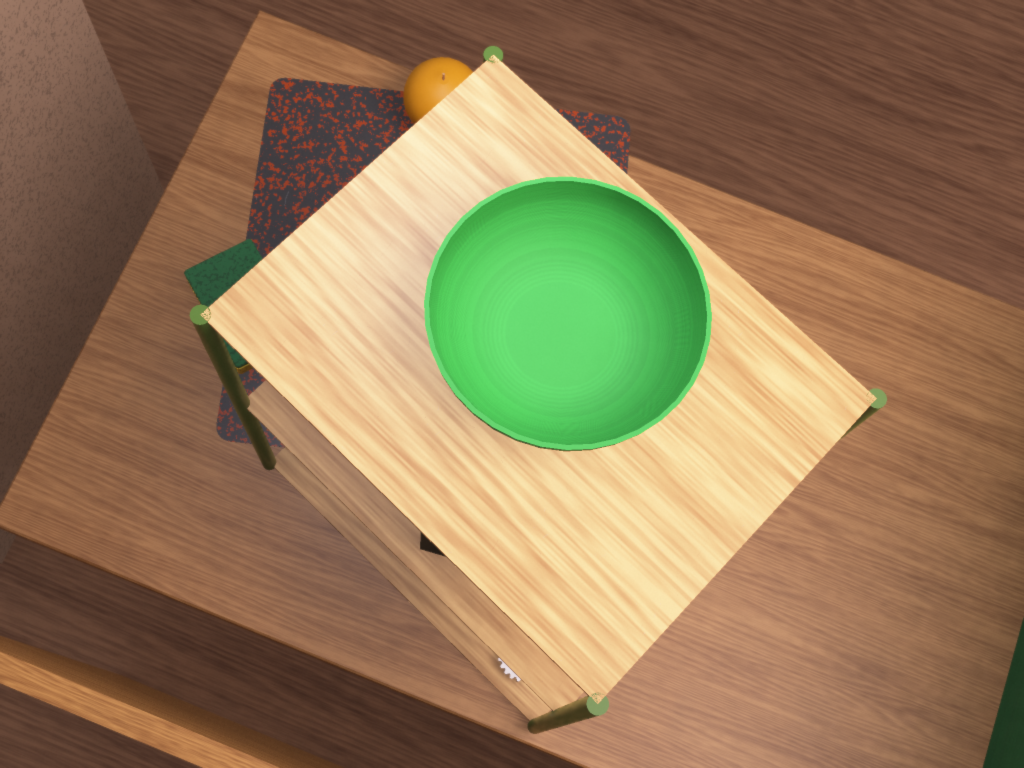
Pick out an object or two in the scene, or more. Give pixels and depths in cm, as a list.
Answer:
- bowl (567, 313): 84.4 cm

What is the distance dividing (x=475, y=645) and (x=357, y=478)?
255 millimetres

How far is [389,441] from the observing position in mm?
816

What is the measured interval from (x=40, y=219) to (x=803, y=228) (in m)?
0.937

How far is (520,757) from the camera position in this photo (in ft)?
6.412

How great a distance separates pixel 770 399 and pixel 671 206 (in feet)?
1.738

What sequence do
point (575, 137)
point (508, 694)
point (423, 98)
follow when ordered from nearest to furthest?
point (575, 137)
point (508, 694)
point (423, 98)

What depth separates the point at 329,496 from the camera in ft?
4.011

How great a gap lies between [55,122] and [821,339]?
93.7 centimetres

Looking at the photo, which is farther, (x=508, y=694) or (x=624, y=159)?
(x=624, y=159)

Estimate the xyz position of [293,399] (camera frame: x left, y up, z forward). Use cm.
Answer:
(13.6, -1.0, 81.9)

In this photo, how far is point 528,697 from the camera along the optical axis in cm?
118.5

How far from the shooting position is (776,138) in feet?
7.457

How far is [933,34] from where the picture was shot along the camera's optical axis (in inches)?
92.67

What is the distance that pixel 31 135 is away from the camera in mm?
1537

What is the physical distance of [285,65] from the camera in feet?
4.427

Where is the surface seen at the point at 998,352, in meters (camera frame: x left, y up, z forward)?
(-0.485, 0.031, 1.317)

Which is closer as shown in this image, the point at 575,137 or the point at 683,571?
the point at 683,571
